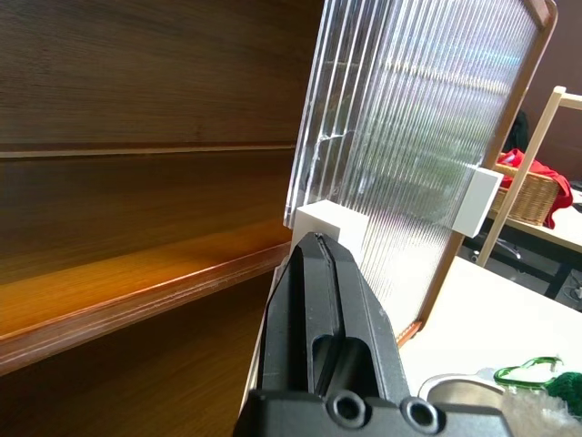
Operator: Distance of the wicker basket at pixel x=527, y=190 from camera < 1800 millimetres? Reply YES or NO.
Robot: YES
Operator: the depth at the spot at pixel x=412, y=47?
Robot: roughly 137 millimetres
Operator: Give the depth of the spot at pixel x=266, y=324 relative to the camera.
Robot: roughly 72 millimetres
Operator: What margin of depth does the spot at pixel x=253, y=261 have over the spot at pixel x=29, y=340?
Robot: roughly 55 millimetres
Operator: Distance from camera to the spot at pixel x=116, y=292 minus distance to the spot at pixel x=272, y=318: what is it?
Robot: roughly 82 millimetres
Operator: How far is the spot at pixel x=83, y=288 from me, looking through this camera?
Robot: roughly 158 millimetres
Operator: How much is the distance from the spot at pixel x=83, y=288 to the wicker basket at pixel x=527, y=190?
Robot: roughly 1266 millimetres
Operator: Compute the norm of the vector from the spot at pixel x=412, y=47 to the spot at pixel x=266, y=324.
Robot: roughly 120 millimetres
